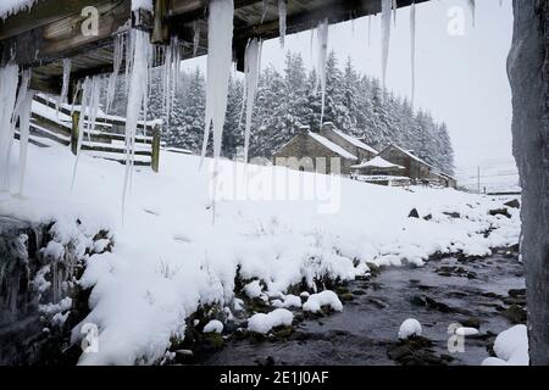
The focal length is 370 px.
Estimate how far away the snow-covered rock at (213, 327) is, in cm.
531.6
